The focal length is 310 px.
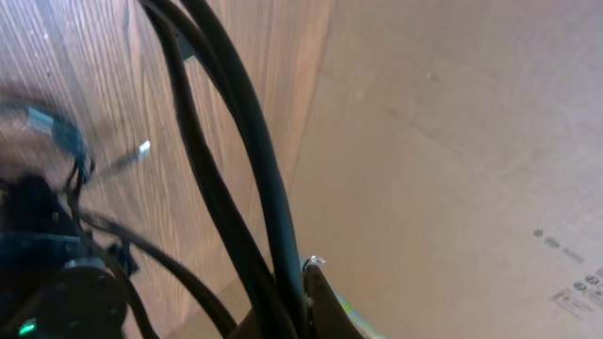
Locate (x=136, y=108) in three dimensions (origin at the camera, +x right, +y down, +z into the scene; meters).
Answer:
(-0.215, -0.079, 0.392)

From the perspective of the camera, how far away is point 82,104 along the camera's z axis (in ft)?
1.111

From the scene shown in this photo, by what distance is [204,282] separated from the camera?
2.906 ft

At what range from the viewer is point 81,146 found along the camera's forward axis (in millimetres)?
367

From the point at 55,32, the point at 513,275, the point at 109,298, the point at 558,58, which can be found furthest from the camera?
the point at 513,275

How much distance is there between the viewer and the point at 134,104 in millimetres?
386

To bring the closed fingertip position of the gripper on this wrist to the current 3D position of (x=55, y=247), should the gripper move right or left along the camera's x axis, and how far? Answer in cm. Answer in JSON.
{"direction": "left", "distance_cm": 21.5}

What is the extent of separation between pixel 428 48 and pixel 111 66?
46.4 centimetres

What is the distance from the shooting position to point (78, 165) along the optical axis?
14.92 inches

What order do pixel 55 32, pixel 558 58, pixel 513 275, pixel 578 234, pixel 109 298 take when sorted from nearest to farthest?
1. pixel 109 298
2. pixel 55 32
3. pixel 558 58
4. pixel 578 234
5. pixel 513 275

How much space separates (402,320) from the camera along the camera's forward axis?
0.892m

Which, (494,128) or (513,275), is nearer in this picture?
(494,128)

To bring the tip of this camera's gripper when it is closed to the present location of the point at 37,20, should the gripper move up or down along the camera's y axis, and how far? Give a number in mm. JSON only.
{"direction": "up", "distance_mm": 167}

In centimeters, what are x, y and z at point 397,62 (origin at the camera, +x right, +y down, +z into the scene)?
(17.1, -19.5, 55.4)

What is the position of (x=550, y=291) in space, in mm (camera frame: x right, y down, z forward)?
(460, 225, 561)

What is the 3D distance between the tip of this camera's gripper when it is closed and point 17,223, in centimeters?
28.4

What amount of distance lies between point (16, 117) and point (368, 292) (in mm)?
911

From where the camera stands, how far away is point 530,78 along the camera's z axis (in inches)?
17.16

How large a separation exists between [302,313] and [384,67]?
22.52 inches

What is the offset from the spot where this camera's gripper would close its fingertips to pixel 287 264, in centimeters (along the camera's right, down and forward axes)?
(-0.3, -1.1, -2.2)

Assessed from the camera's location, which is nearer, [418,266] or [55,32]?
[55,32]

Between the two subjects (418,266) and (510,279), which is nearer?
(510,279)

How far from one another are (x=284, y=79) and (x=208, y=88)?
0.179 m

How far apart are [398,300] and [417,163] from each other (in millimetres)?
458

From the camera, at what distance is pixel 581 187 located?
45.6 cm

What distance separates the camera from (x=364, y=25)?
56.0cm

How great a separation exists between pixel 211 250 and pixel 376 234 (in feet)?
1.416
